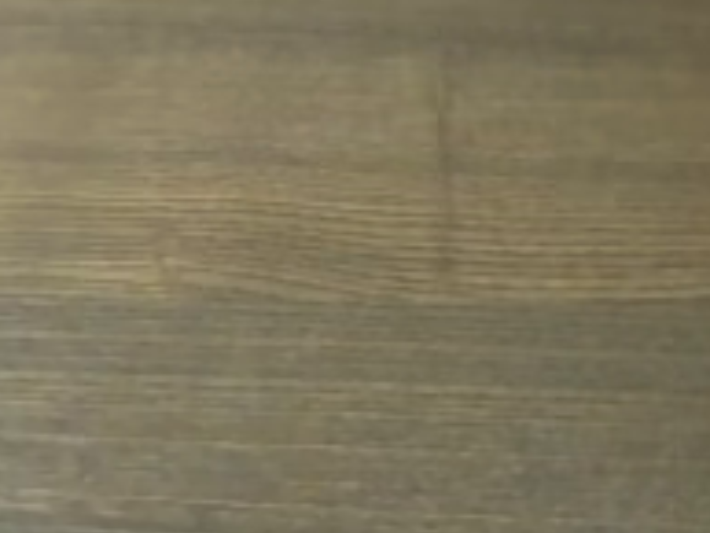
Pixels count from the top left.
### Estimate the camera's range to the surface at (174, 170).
32.5 centimetres.

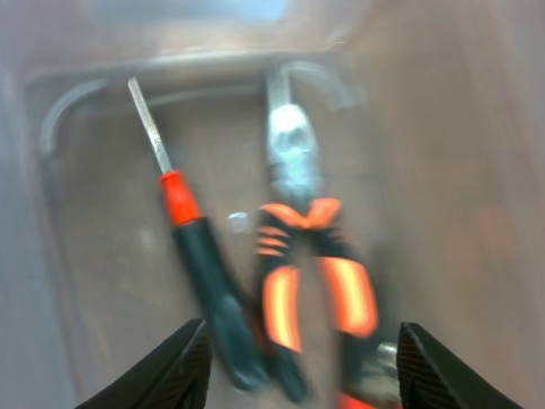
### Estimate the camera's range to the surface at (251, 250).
18.1 centimetres.

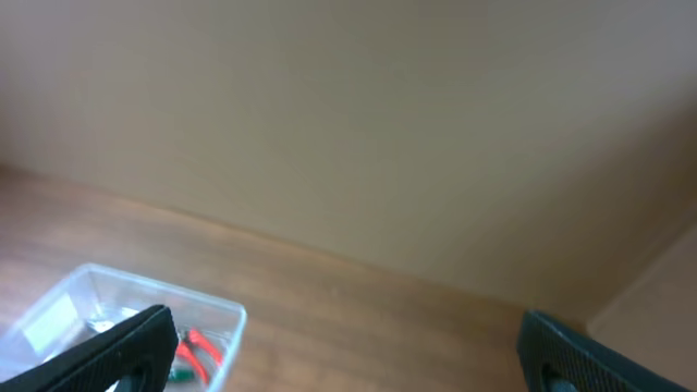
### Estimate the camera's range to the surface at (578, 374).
7.1 centimetres.

